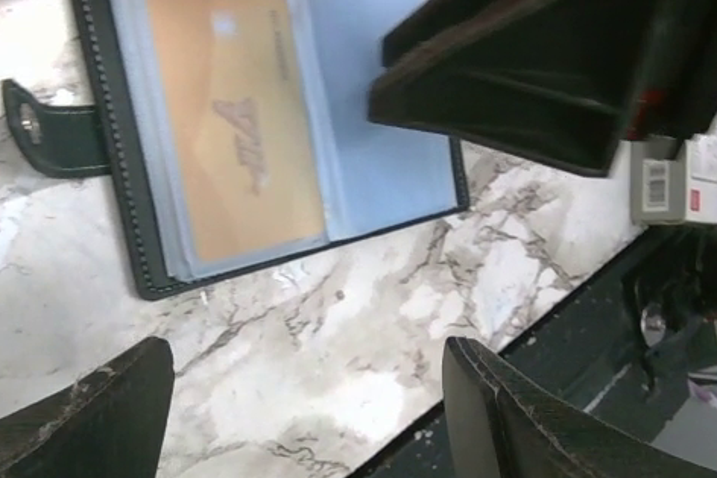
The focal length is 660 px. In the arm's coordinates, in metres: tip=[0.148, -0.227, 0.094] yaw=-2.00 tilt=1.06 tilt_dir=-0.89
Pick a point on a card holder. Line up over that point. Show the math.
Card holder: pixel (239, 147)
Going straight down, the gripper lands at: (155, 331)
Offset right in the image ≈ 0.029 m
Offset up in the image ≈ 0.064 m
Image right, in the arm's axes = (cos(yaw), sin(yaw)) = (cos(-2.00), sin(-2.00)) = (-0.416, -0.909)
Image up, in the arm's axes = (-sin(yaw), cos(yaw)) = (0.909, -0.416)
Move = offset right * image right + offset up * image up = 0.029 * (-0.416, -0.909) + 0.064 * (0.909, -0.416) = (0.046, -0.053) m
Goal = tip + move = (0.148, -0.227) + (0.046, -0.053) = (0.194, -0.280) m
Distance to move = sqrt(0.046^2 + (-0.053)^2) = 0.070 m
Lined up already (within 0.02 m)? 0.070 >= 0.02, so no
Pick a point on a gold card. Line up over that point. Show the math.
Gold card: pixel (221, 32)
Going straight down, the gripper lands at: (155, 331)
Offset right in the image ≈ 0.020 m
Offset up in the image ≈ 0.103 m
Image right, in the arm's axes = (cos(yaw), sin(yaw)) = (cos(-2.00), sin(-2.00)) = (-0.416, -0.909)
Image up, in the arm's axes = (-sin(yaw), cos(yaw)) = (0.909, -0.416)
Move = offset right * image right + offset up * image up = 0.020 * (-0.416, -0.909) + 0.103 * (0.909, -0.416) = (0.085, -0.061) m
Goal = tip + move = (0.148, -0.227) + (0.085, -0.061) = (0.233, -0.288) m
Distance to move = sqrt(0.085^2 + (-0.061)^2) = 0.105 m
Lined up already (within 0.02 m)? 0.105 >= 0.02, so no
